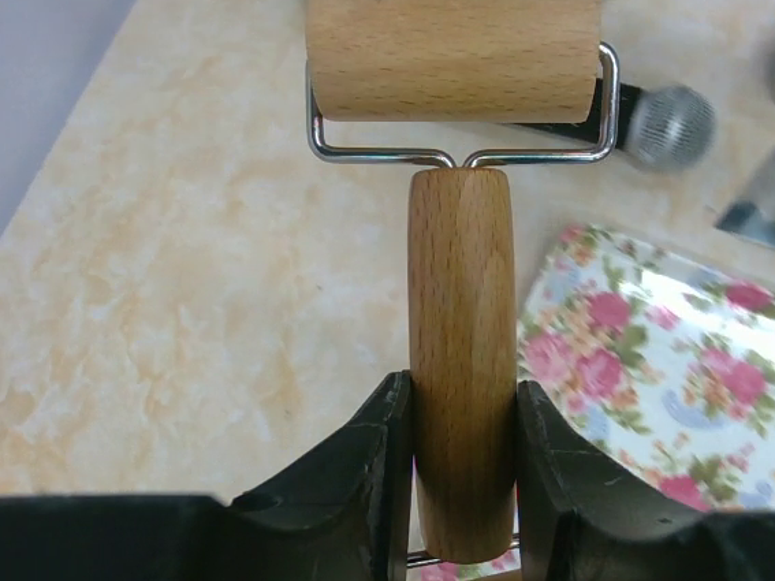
Question: How big is the wooden handle seen at 464,339 along its longest side?
A) 19cm B) 9cm
Answer: B) 9cm

Question: Does the wooden handle seen at 464,339 fit in 5cm of space side to side?
A) Yes B) No
Answer: A) Yes

Question: What's nearer the camera in this picture, the wooden handle seen at 464,339 or the microphone seen at 669,114?
A) the microphone B) the wooden handle
Answer: B) the wooden handle

